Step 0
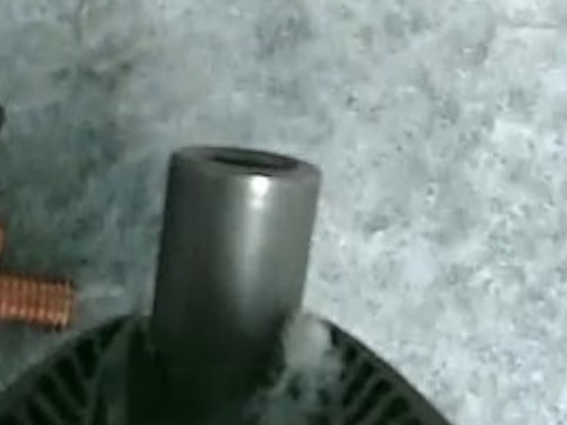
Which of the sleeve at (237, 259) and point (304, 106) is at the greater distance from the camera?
point (304, 106)
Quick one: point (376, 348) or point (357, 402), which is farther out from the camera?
point (376, 348)
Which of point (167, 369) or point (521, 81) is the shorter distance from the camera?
point (167, 369)
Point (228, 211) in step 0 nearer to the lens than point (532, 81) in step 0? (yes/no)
yes
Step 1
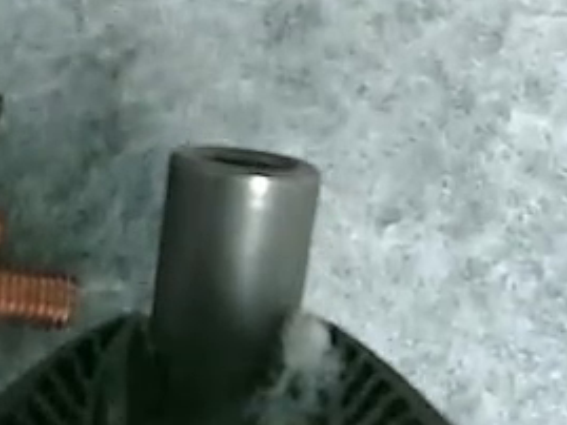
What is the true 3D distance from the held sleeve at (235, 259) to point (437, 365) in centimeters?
6.6 centimeters
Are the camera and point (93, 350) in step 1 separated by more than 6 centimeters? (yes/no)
yes
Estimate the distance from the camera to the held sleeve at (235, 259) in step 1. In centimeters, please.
11.2 centimeters
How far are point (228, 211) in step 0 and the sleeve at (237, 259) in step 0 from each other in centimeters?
0.6 centimeters
